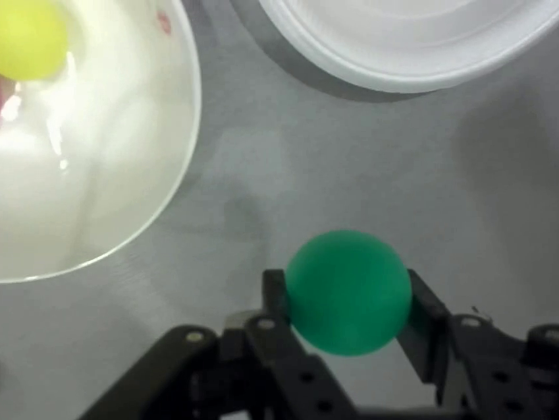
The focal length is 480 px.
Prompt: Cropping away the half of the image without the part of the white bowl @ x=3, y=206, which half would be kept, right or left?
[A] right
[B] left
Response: B

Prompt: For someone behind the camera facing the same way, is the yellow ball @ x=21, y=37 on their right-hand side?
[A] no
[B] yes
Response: A

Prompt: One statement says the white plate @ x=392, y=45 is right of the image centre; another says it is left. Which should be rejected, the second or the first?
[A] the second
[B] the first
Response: A

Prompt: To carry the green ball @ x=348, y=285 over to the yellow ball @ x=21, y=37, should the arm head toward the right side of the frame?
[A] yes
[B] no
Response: B

